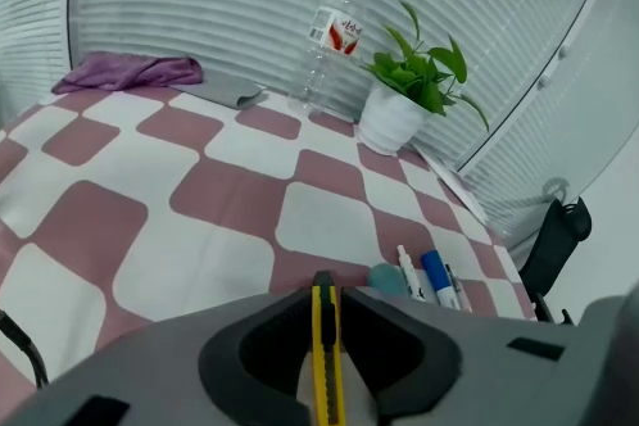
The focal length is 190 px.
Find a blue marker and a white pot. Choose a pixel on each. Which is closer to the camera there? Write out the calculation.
Blue marker: at (436, 277), depth ~ 15.8 cm
White pot: at (390, 121), depth ~ 26.2 cm
Comparison: 15.8 < 26.2
Closer to the camera: blue marker
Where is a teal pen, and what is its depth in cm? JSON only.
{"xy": [388, 280], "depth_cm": 13.0}
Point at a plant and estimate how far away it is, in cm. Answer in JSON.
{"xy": [420, 77], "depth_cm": 21.2}
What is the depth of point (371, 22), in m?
0.28
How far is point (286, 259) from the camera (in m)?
0.13
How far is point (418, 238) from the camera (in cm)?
20.4
